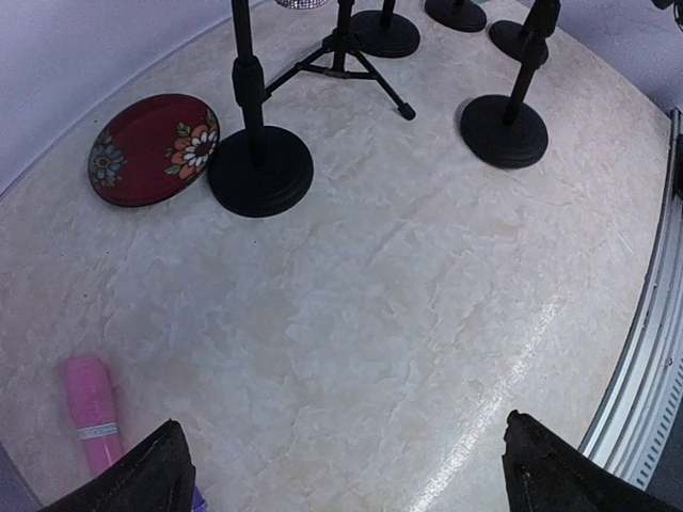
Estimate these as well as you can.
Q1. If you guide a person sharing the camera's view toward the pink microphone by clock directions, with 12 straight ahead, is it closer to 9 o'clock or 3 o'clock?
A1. 9 o'clock

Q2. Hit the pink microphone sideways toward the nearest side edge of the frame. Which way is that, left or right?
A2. left

